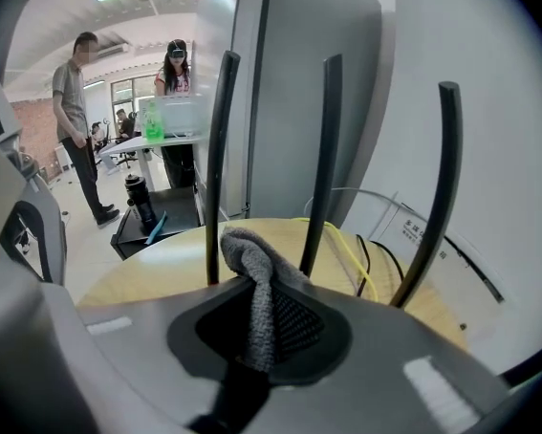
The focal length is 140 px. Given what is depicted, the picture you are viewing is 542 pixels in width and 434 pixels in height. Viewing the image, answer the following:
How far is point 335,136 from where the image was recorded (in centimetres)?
7.2

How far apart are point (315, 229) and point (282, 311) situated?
60 millimetres

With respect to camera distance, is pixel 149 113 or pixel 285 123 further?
pixel 149 113

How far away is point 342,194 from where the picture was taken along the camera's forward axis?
1.901 feet

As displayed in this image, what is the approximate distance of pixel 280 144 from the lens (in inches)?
11.38

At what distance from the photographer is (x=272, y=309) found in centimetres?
9.3

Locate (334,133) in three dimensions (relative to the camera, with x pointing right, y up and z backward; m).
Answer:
(0.036, 0.046, -0.071)

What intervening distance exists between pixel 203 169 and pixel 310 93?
0.379 meters

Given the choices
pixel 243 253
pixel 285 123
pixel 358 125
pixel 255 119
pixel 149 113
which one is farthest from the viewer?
pixel 149 113

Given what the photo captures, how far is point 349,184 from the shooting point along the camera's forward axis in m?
0.548

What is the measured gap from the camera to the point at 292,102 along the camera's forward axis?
242 millimetres

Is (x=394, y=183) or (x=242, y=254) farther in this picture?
(x=394, y=183)

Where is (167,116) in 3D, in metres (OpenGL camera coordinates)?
(-0.565, 0.555, -0.577)

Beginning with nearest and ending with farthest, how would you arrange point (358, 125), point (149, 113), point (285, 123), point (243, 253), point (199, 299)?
point (199, 299) → point (243, 253) → point (285, 123) → point (358, 125) → point (149, 113)

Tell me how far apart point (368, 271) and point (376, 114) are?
516 mm

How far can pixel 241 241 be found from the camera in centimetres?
11.6

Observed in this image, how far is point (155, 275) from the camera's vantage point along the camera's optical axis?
15.1cm

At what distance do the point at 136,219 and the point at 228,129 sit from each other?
0.572 meters

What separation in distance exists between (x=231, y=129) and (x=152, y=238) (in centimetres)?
48.6

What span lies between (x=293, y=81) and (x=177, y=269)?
379 mm

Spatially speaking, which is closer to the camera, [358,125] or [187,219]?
[358,125]

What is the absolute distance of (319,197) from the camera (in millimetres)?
89

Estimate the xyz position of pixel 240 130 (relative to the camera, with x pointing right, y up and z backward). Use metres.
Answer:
(-0.051, 0.147, -0.218)
